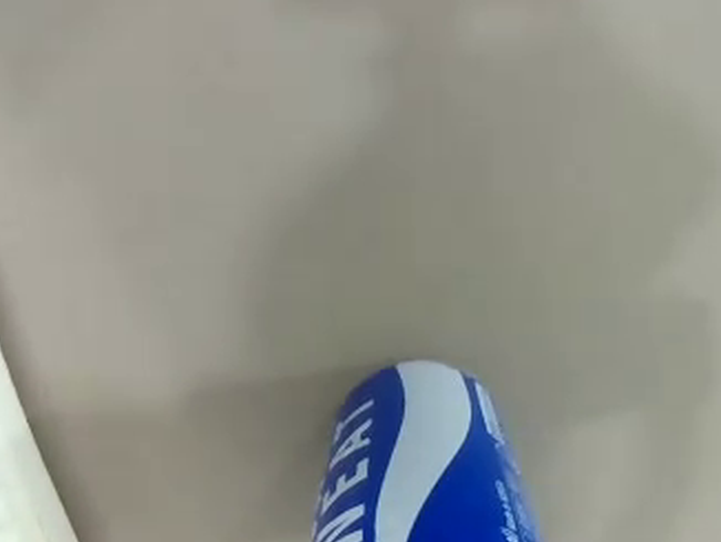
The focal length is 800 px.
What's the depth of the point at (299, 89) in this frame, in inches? 8.5 inches.
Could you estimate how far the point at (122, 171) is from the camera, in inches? 8.7 inches.
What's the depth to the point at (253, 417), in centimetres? 23.6 centimetres.
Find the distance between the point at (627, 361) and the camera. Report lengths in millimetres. 230 millimetres.
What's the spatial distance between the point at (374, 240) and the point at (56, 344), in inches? 4.0 inches.
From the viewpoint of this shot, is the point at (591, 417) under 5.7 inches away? Nope.
